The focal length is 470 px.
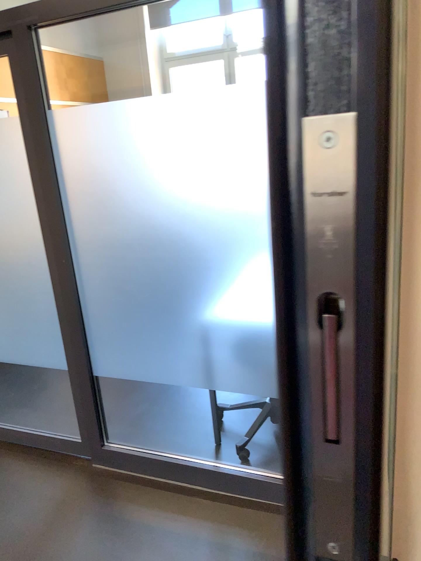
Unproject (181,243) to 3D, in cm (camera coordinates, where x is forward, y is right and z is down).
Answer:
(190, -11, -13)

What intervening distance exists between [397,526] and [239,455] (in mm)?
1168

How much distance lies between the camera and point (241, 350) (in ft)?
6.39

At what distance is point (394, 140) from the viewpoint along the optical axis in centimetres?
29

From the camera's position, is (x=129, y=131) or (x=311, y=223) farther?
(x=129, y=131)

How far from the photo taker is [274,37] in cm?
26

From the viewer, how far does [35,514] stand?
2123 millimetres

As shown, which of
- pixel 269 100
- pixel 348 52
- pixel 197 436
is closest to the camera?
pixel 348 52

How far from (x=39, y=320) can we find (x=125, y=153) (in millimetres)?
1027

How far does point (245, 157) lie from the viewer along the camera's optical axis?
5.56 ft

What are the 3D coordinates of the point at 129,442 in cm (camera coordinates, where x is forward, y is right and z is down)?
(258, -44, 93)

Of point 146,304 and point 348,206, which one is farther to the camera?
point 146,304

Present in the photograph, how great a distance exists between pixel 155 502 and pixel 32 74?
1.93m

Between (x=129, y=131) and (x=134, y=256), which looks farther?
(x=134, y=256)

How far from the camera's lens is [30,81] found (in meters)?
1.92

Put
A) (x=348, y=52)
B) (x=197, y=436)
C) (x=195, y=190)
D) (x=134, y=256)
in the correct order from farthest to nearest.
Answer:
1. (x=197, y=436)
2. (x=134, y=256)
3. (x=195, y=190)
4. (x=348, y=52)

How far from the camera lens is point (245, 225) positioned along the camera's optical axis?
1.77m

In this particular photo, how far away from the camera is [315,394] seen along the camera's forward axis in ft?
1.03

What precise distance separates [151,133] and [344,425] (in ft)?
5.42

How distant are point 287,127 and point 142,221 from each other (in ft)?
5.57

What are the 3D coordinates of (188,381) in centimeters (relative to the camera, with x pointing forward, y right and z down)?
(207, -9, 47)

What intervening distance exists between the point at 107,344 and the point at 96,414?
45 cm

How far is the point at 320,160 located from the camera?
0.27m
